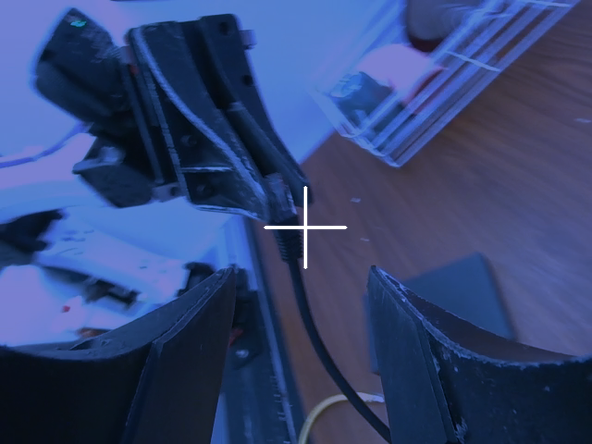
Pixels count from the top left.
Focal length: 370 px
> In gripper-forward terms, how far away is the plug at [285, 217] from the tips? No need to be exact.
3cm
